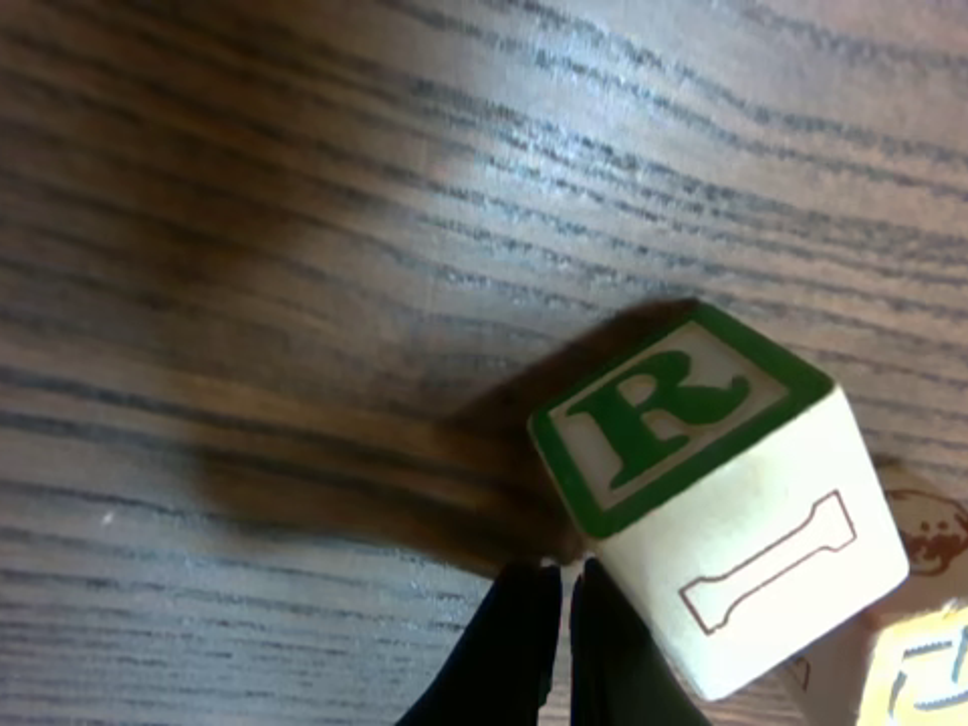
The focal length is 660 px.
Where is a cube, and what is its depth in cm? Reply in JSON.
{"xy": [702, 450], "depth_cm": 6.9}
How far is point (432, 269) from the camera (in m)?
0.080
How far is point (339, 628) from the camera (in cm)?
9.7
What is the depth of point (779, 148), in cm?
8.4
